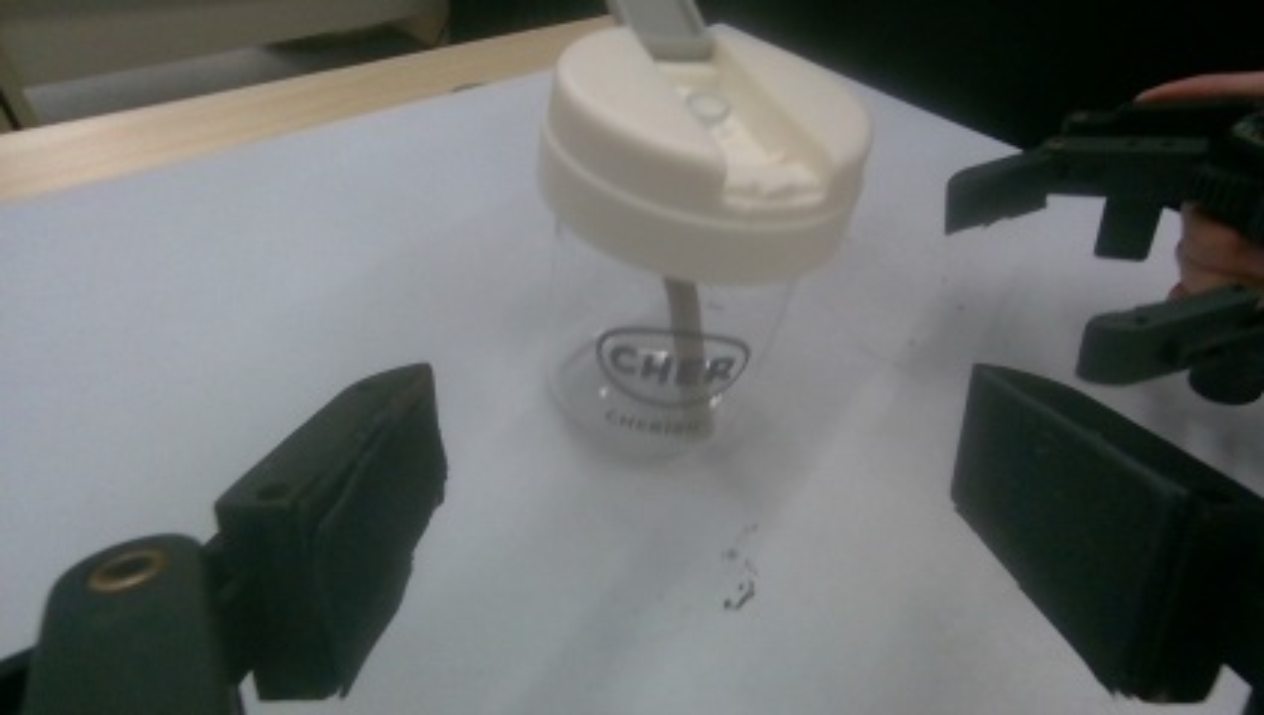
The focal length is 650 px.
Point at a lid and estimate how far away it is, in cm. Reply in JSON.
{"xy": [705, 153], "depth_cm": 13.0}
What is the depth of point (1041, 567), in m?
0.077
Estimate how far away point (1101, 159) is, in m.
0.237
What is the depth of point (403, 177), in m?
0.313
